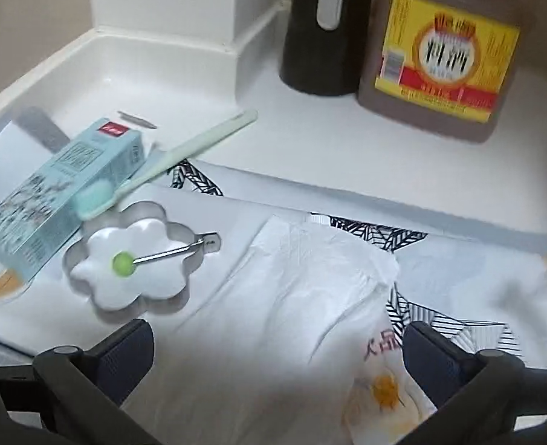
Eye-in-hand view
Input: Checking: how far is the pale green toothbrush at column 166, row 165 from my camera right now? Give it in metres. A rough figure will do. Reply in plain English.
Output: From the viewpoint of this photo, the pale green toothbrush at column 166, row 165 is 0.33 metres away.
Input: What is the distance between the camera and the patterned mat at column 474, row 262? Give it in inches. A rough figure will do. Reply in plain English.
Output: From the lens, the patterned mat at column 474, row 262 is about 11 inches away.
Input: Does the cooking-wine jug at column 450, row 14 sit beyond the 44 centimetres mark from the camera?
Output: no
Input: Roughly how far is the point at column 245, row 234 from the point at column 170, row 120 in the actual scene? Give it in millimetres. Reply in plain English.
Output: The vector from the point at column 245, row 234 to the point at column 170, row 120 has a length of 161 millimetres.
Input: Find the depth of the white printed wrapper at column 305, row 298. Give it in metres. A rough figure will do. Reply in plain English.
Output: The white printed wrapper at column 305, row 298 is at a depth of 0.26 metres.
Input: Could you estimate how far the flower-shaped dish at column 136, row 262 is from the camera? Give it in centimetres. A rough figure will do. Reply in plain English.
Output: Looking through the camera, the flower-shaped dish at column 136, row 262 is about 27 centimetres away.
